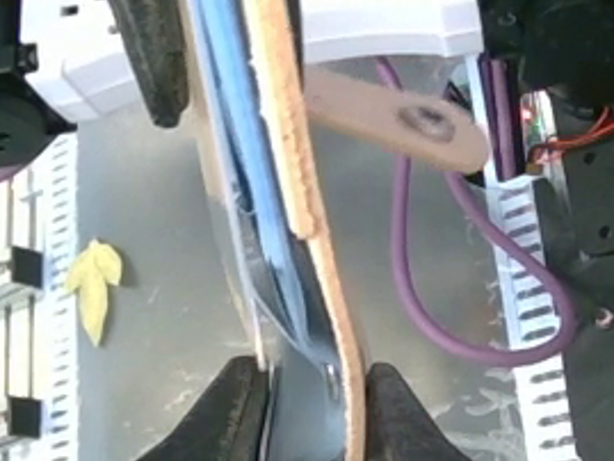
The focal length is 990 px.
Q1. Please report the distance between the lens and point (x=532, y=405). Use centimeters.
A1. 47.9 centimeters

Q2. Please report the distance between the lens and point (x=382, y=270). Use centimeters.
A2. 55.9 centimeters

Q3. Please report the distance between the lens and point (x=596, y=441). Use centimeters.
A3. 45.5 centimeters

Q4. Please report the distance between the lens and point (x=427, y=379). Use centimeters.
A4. 52.0 centimeters

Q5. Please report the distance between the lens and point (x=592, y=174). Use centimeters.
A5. 48.3 centimeters

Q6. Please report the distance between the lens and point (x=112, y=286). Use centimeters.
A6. 69.9 centimeters

